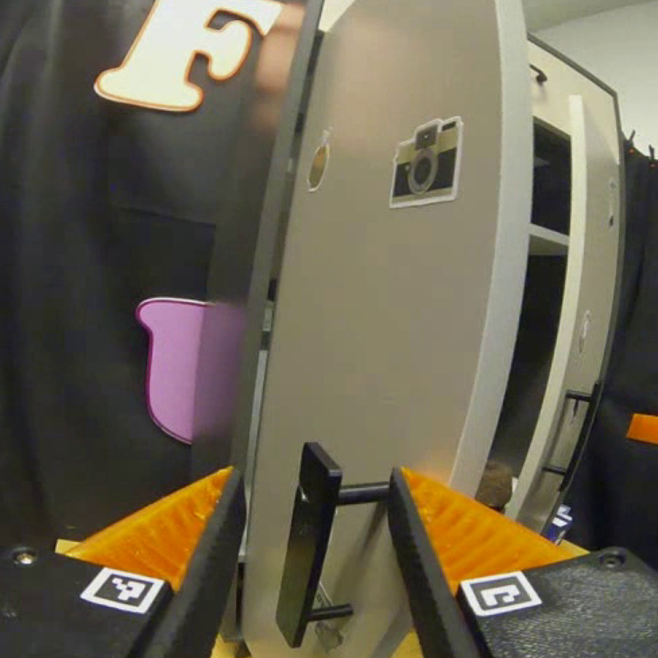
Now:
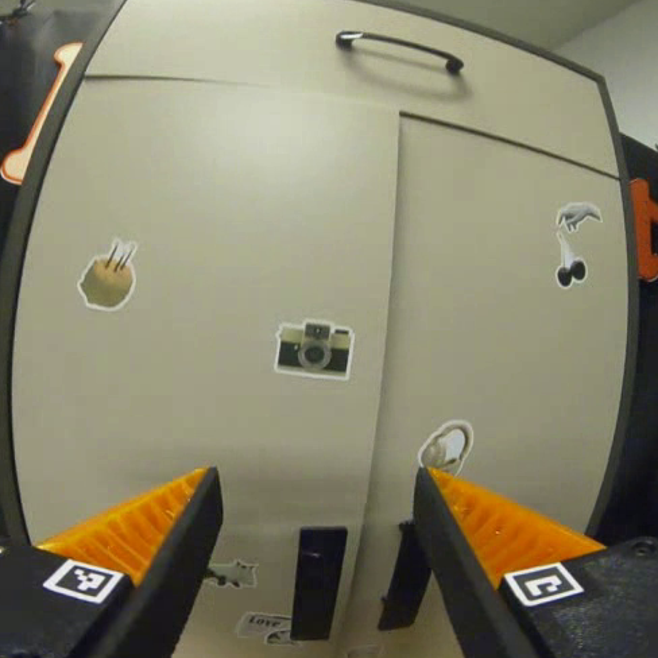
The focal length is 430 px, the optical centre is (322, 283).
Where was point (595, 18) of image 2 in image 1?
[592, 17]
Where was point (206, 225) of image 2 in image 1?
hidden
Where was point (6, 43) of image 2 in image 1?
out of view
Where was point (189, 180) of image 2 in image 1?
hidden
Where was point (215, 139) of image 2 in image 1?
hidden
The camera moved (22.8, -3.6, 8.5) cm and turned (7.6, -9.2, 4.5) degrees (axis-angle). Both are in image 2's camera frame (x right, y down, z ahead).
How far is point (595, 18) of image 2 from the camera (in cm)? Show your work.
In image 1: (592, 17)
Lens distortion: too large to triangulate
Depth ≈ 158.0 cm
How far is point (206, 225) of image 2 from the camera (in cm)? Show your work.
In image 1: hidden, so can't triangulate
Depth ≈ 24.5 cm
